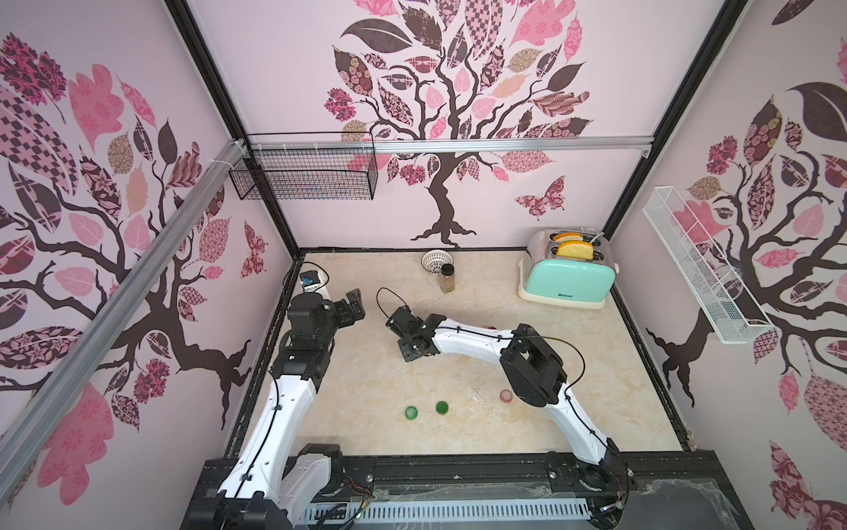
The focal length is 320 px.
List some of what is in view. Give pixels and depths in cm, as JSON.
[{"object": "yellow toast slice front", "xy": [580, 250], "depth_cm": 95.3}, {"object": "orange toast slice back", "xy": [564, 236], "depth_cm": 98.5}]
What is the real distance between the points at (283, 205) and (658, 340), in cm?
130.5
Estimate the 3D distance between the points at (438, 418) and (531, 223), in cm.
75.4
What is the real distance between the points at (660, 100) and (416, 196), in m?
0.746
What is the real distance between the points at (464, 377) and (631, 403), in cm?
45.2
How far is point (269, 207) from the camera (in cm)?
107.1
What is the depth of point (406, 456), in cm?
79.3
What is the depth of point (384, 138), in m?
0.944
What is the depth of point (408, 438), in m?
0.815
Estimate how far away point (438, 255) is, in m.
1.161
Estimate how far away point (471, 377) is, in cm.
91.8
